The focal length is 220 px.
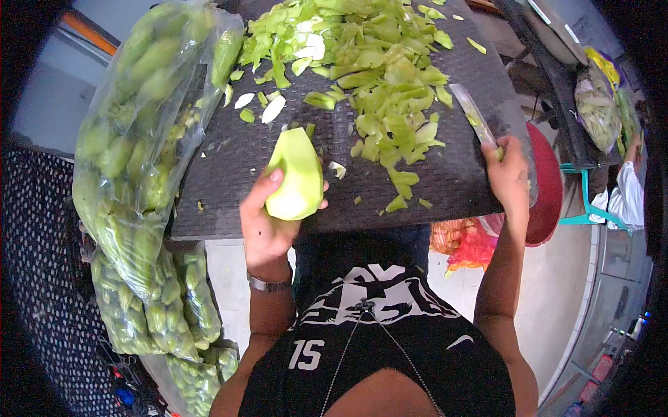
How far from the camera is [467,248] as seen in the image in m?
0.660

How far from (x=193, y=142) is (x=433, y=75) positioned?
0.507 meters

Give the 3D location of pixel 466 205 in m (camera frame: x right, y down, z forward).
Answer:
(0.246, -0.003, 0.341)

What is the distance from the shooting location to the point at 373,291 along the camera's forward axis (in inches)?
13.56

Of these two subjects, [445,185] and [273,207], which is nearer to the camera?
[273,207]

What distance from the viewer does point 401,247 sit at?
382 millimetres

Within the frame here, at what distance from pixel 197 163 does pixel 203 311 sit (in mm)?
961

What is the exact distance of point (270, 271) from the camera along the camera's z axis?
0.281 meters

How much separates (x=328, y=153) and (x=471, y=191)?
0.889 feet

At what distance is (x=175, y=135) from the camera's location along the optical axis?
0.363 meters

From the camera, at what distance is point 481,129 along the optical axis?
319 mm

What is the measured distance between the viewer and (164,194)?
32.0 cm

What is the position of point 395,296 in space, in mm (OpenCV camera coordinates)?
(100, 142, 311)

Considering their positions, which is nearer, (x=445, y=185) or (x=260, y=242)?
(x=260, y=242)

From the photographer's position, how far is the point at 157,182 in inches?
11.73

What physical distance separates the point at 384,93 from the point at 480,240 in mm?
642

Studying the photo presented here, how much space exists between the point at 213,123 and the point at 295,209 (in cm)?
29.4

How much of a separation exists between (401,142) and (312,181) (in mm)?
192

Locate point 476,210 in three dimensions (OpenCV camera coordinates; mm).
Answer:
(273, 7, 341)

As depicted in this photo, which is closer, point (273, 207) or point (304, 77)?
point (273, 207)

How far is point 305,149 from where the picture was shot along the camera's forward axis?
0.785ft
